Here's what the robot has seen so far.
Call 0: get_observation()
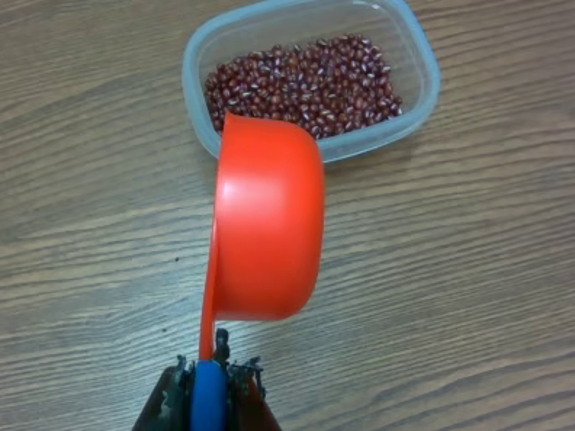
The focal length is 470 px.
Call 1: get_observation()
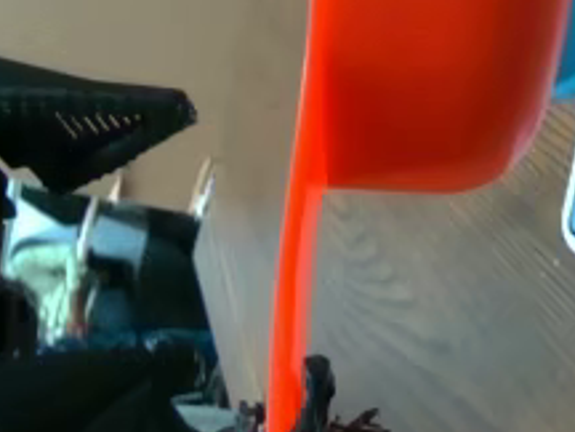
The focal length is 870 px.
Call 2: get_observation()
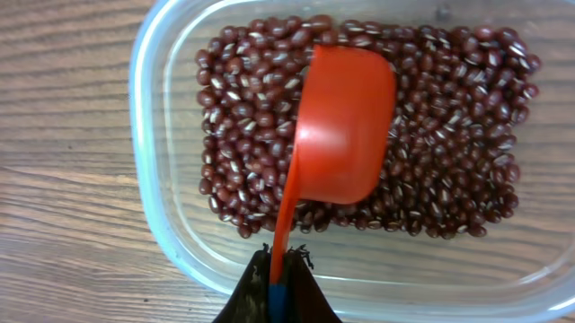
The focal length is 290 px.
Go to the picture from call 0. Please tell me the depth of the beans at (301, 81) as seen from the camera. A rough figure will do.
About 0.34 metres.
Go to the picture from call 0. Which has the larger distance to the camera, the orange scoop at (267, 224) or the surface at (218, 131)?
The surface at (218, 131).
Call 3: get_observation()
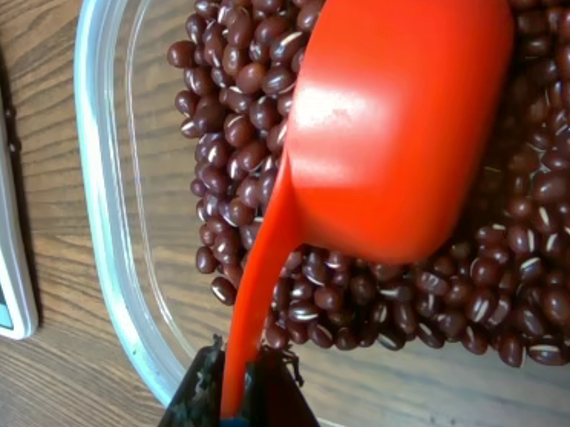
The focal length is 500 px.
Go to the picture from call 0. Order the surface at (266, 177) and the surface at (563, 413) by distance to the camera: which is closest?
The surface at (266, 177).
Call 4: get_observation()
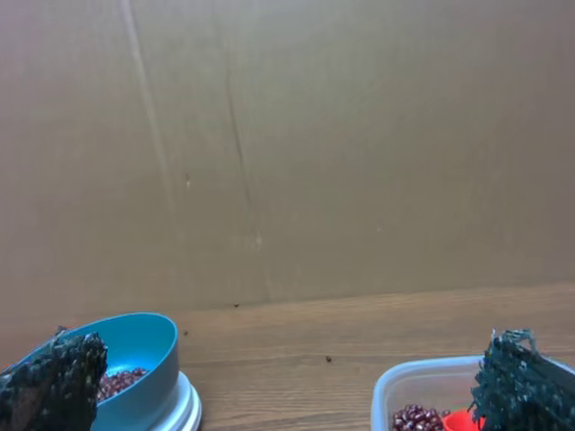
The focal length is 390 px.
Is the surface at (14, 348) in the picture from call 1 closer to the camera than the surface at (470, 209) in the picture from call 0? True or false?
True.
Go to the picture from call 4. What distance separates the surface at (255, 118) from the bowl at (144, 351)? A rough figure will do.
About 0.35 metres.
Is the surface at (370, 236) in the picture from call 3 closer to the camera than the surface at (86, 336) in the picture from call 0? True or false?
True.
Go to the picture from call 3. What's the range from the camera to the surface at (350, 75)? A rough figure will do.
About 0.09 metres.
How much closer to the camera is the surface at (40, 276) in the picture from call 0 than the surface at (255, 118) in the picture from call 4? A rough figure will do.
0.26 metres.
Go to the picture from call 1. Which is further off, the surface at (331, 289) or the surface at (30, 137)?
The surface at (331, 289).
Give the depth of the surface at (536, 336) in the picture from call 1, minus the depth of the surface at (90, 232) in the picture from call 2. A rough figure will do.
0.17 metres.
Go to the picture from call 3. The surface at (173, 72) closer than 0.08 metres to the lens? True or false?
False.
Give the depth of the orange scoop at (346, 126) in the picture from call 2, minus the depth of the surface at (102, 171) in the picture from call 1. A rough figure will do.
-0.24 metres.
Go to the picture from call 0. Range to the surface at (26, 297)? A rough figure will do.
About 0.32 metres.
